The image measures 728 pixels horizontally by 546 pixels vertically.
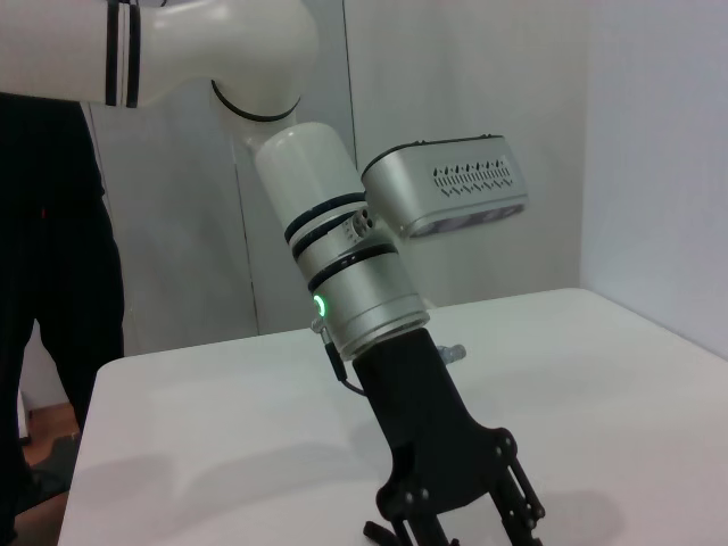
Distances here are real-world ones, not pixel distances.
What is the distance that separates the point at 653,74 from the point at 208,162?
155.2 centimetres

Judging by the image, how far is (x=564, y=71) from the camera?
3.369 ft

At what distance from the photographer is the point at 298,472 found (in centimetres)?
52.1

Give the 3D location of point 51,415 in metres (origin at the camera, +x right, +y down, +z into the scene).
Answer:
(-1.019, 0.449, 2.218)

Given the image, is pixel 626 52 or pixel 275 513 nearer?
pixel 275 513

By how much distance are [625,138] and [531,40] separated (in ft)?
1.307

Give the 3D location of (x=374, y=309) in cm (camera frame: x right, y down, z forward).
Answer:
(0.2, 1.8, 35.7)

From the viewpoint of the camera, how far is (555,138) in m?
1.075

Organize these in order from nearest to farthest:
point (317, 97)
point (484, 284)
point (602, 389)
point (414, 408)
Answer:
point (414, 408) < point (602, 389) < point (484, 284) < point (317, 97)

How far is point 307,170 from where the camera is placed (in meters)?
0.378

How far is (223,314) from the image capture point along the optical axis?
221.2 cm

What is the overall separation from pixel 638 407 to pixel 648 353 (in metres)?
0.114

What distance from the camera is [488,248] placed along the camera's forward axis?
4.412ft

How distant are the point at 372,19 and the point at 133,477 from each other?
1484mm

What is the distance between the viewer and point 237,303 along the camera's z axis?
7.259 feet

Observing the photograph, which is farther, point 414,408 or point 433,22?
point 433,22

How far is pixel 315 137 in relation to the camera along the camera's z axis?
38.4 cm

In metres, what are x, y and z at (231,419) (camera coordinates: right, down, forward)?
(-0.122, 0.126, 0.604)

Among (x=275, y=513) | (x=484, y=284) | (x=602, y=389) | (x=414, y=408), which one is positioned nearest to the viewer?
(x=414, y=408)

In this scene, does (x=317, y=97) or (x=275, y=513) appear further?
(x=317, y=97)

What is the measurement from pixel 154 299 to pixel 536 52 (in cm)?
146.8

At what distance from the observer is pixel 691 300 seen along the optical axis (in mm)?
702

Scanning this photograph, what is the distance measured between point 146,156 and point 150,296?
1.413 feet
